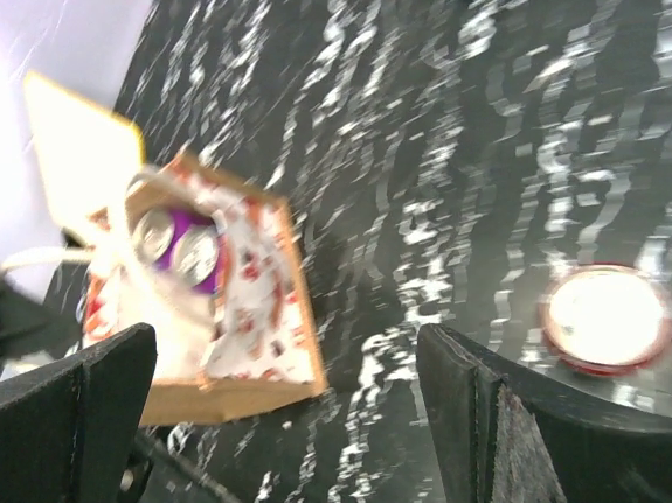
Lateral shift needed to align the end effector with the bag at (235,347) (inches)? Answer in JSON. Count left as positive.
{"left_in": 2.0}
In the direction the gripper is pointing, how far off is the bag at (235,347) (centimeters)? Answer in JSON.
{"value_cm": 10.7}
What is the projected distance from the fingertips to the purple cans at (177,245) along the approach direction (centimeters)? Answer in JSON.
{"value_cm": 21.9}
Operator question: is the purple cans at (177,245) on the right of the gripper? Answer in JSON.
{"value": false}
